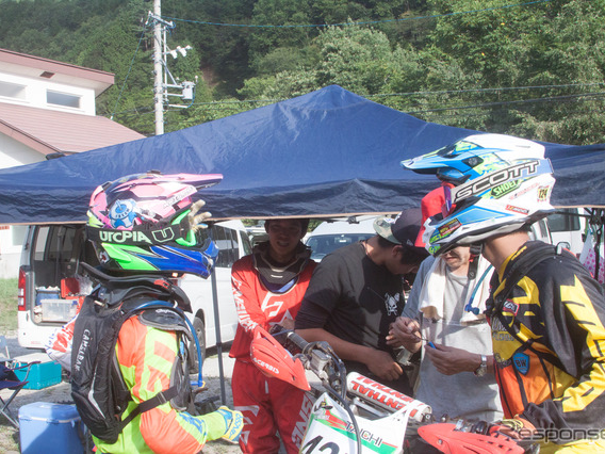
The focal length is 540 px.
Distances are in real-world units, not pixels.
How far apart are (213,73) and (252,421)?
79090 millimetres

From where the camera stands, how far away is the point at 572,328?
1533 mm

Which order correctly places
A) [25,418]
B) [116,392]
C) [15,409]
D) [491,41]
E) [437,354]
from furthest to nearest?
1. [491,41]
2. [15,409]
3. [25,418]
4. [437,354]
5. [116,392]

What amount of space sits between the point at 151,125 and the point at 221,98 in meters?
19.8

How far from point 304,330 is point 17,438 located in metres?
3.79

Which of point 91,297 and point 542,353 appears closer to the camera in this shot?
point 542,353

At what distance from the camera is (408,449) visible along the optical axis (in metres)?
1.76

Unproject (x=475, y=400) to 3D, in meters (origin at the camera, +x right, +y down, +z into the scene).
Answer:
(0.85, 0.85, 2.69)

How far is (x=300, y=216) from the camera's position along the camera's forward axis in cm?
346

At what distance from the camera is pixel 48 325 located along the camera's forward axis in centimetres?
659

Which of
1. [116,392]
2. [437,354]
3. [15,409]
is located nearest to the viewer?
[116,392]

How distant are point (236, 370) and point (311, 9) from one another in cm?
7283

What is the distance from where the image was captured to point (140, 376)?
1.84 metres

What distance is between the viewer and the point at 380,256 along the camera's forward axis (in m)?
3.17

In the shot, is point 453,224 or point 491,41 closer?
point 453,224

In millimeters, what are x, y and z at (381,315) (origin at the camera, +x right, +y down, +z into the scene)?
(458, 514, 3161)

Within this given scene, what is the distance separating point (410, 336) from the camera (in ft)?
9.12

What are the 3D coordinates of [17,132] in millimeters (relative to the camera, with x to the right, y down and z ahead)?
(-9337, -3088, 17627)

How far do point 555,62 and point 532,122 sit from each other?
9.08 feet

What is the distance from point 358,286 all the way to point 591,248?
12.9 ft

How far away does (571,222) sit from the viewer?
39.2 feet

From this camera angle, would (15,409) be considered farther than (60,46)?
No

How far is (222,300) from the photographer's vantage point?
819 centimetres
